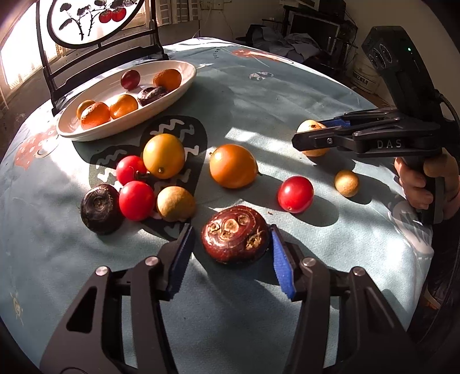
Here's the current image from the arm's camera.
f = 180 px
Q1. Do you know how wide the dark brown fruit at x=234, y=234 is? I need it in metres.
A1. approx. 0.042 m

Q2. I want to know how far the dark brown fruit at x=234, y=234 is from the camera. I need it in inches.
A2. approx. 4.1 in

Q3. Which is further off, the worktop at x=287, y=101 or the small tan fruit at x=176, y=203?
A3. the worktop

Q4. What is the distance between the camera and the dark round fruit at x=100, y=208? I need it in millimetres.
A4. approx. 114 mm

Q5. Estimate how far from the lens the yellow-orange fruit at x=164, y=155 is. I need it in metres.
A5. approx. 0.132 m

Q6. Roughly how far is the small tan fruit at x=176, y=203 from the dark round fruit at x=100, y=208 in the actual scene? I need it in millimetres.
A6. approx. 69 mm

